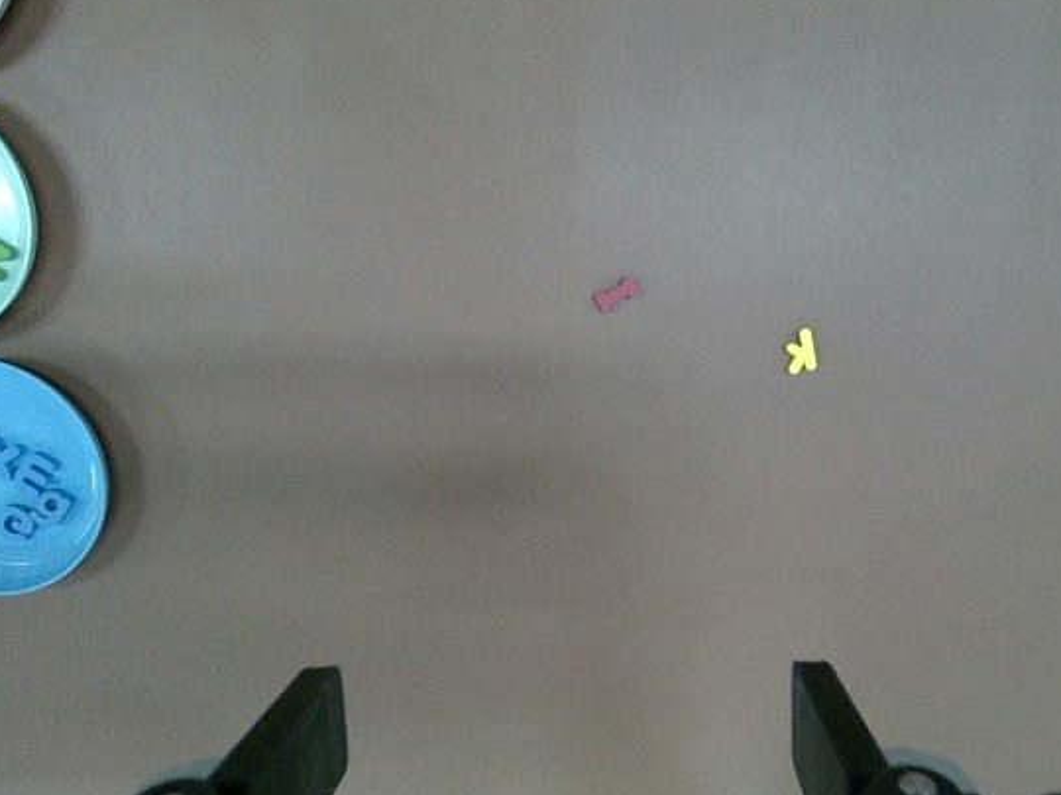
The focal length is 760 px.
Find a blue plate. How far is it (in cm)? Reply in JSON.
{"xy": [48, 462], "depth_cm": 61.3}
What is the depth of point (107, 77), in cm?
56.5
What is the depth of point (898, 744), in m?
0.66
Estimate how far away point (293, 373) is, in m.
0.61
